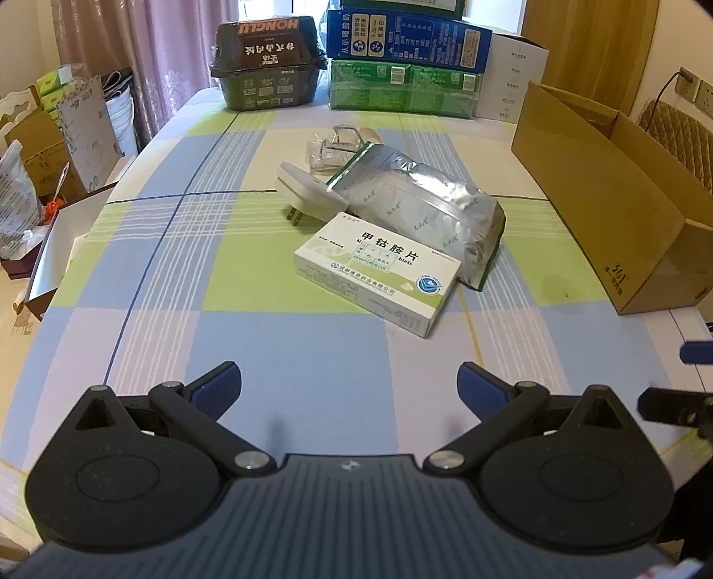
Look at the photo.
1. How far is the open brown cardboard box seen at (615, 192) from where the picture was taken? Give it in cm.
25.0 centimeters.
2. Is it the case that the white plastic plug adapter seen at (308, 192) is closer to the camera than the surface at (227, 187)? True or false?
True.
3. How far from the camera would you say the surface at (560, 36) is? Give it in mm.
523 millimeters.
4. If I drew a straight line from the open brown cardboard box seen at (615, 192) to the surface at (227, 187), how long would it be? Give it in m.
0.433 meters.
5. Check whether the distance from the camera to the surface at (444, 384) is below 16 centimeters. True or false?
False.
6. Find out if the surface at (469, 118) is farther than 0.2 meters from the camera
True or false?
True.
